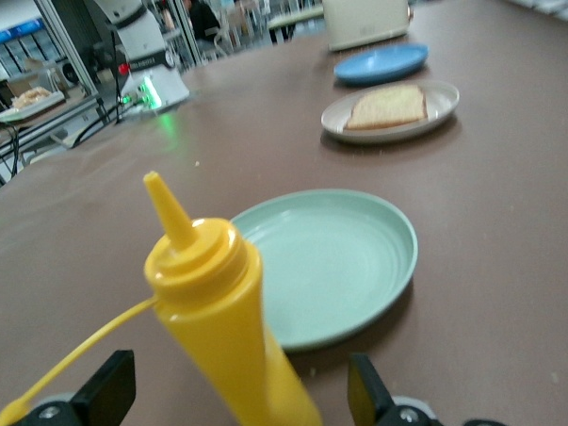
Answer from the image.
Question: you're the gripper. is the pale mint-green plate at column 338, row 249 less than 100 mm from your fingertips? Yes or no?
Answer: No

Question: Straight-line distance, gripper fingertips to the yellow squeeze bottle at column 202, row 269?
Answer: 6.6 cm

